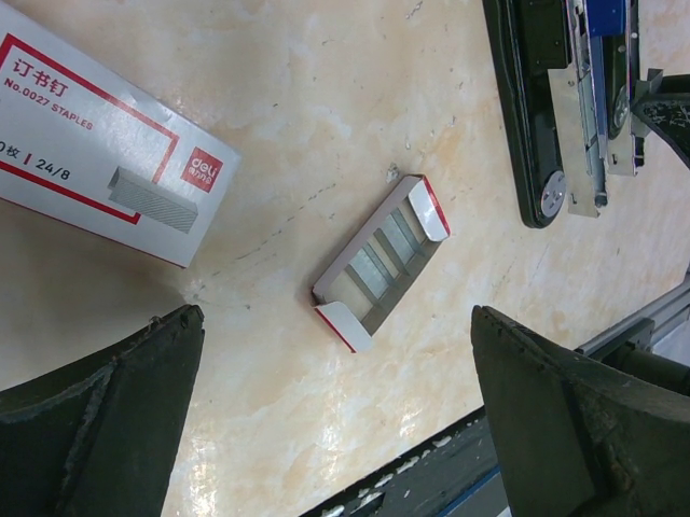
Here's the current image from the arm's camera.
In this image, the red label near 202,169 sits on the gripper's left.
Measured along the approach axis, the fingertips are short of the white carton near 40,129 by 0.8 centimetres.
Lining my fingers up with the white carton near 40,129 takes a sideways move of 6.7 centimetres to the left.
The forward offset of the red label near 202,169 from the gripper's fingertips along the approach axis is 2.4 centimetres.
